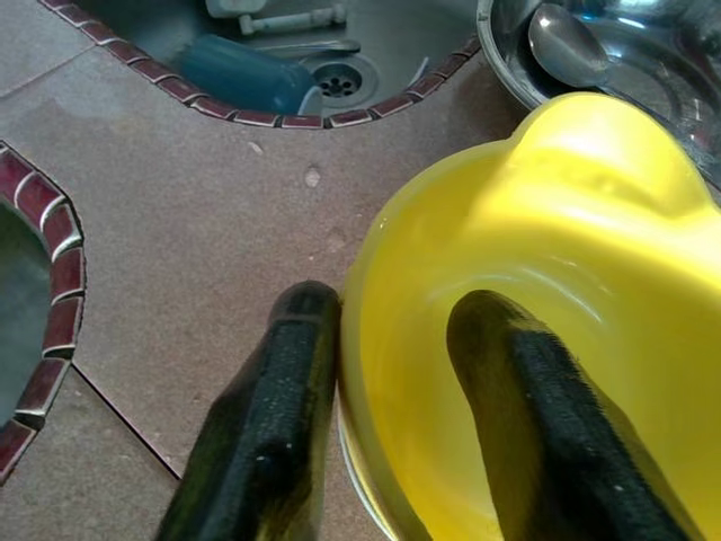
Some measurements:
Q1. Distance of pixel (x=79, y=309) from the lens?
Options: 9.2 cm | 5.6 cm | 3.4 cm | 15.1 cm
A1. 15.1 cm

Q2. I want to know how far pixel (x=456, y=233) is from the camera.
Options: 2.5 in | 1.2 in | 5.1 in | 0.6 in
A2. 5.1 in

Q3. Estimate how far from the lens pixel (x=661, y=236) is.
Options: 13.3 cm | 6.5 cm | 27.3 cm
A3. 13.3 cm

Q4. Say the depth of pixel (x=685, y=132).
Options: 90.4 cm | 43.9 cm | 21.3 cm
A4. 21.3 cm

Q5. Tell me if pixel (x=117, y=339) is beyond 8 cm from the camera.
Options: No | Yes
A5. Yes

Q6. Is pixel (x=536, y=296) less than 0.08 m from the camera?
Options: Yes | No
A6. No

